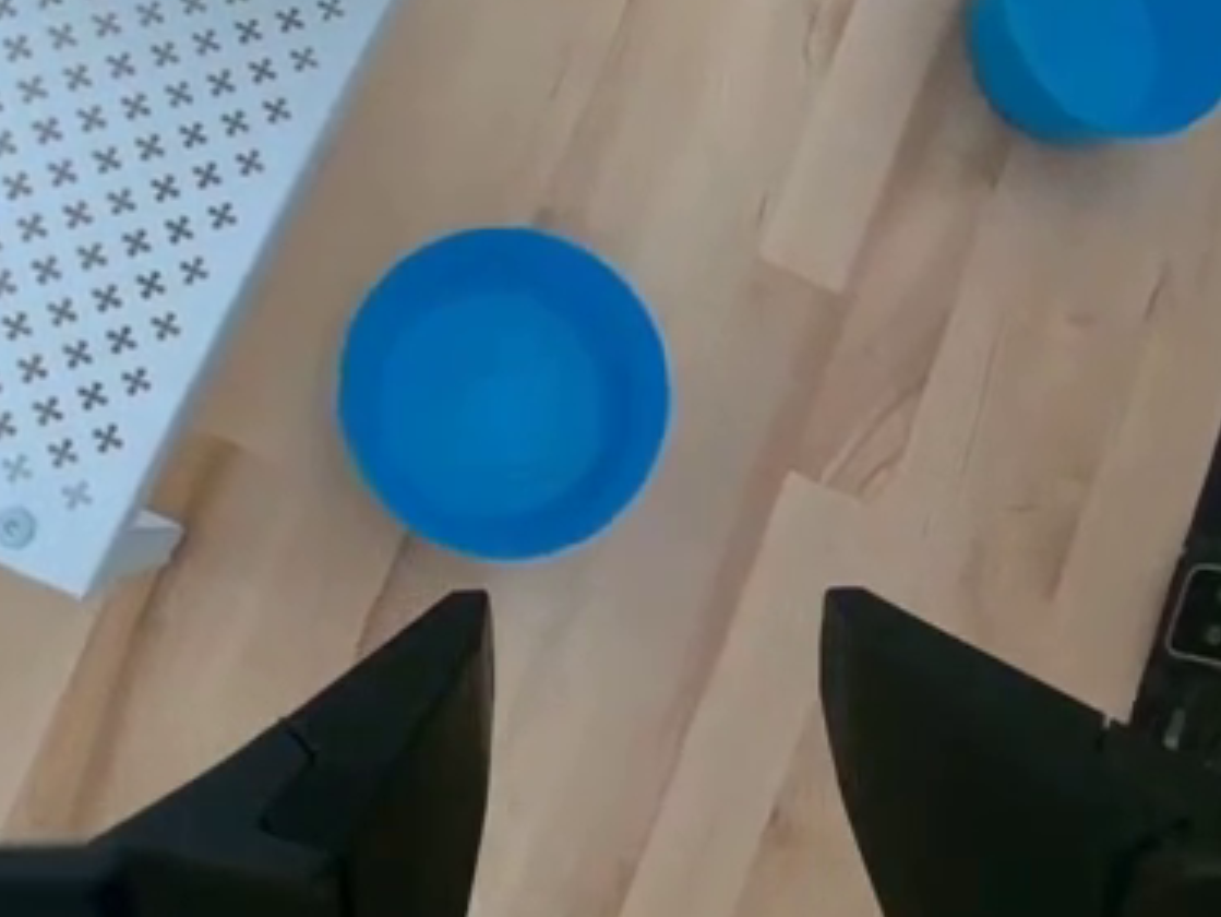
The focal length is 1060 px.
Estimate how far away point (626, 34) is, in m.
0.45
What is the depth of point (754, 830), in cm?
44.3
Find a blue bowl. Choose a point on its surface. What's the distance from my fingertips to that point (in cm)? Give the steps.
Where the fingertips would meet: pixel (666, 647), depth: about 11.0 cm
Blue bowl: pixel (505, 365), depth: about 42.6 cm
Ahead = object depth - fingertip depth = 42.6 - 11.0 = 31.6 cm
Right of the fingertips: about -3.5 cm
Down from the fingertips: about -5.8 cm
Distance = sqrt(ahead^2 + right^2 + down^2) = sqrt(31.6^2 + (-3.5)^2 + (-5.8)^2) = 32.3 cm
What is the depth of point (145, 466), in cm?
27.1
